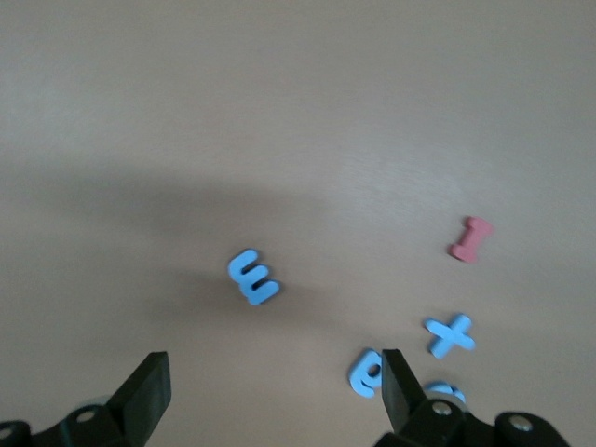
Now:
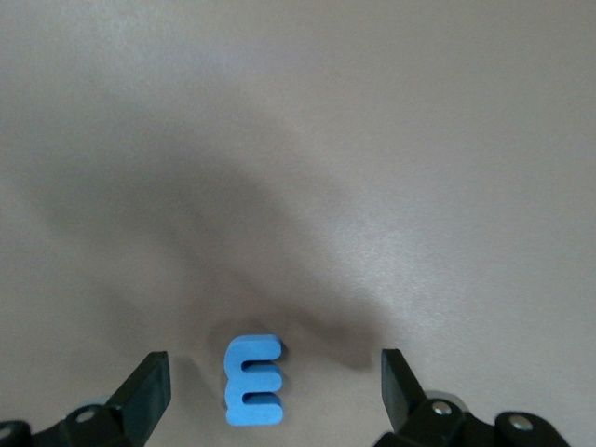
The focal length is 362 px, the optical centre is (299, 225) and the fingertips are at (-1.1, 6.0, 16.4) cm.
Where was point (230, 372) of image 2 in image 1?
[238, 278]
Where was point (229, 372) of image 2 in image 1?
[237, 279]
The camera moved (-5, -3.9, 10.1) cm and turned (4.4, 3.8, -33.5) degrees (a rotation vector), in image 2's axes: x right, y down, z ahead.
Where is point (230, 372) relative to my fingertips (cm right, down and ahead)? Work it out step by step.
Same point in image 1: (238, 278)
Lens distortion: small
Without the rotation = (238, 278) rotated by (-4.4, -3.8, 33.5) degrees = (186, 255)
Parallax in y = 255 - 372 = -117 px
Pixels from centre = 255 - 225 = 30 px
Depth = (focal length * move down - pixels from centre * move ahead) / parallax = (362 * (-3.9) - 30 * 10.1) / (-117) = (-1411.8 - 303) / (-117) = -1714.8 / (-117) = 14.7 cm
Right of the camera = (x - centre x) * depth / focal length = (230 - 299) * 14.7 / 362 = -2.8 cm
Down from the camera = (y - centre y) * depth / focal length = (372 - 225) * 14.7 / 362 = 6.0 cm
From the fingertips = (right, down, depth) - fingertips = (-2.8, 6.0, 14.7) - (-1.1, 6.0, 16.4) = (-1.7, 0.0, -1.7) cm
Between the fingers? yes
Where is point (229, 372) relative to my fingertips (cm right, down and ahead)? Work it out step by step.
Same point in image 1: (237, 279)
Lens distortion: small
Without the rotation = (237, 279) rotated by (-4.4, -3.8, 33.5) degrees = (184, 256)
Parallax in y = 256 - 372 = -116 px
Pixels from centre = 256 - 225 = 31 px
Depth = (focal length * move down - pixels from centre * move ahead) / parallax = (362 * (-3.9) - 31 * 10.1) / (-116) = (-1411.8 - 313.1) / (-116) = -1724.9 / (-116) = 14.9 cm
Right of the camera = (x - centre x) * depth / focal length = (229 - 299) * 14.9 / 362 = -2.9 cm
Down from the camera = (y - centre y) * depth / focal length = (372 - 225) * 14.9 / 362 = 6.1 cm
From the fingertips = (right, down, depth) - fingertips = (-2.9, 6.1, 14.9) - (-1.1, 6.0, 16.4) = (-1.8, 0.1, -1.5) cm
Between the fingers? yes
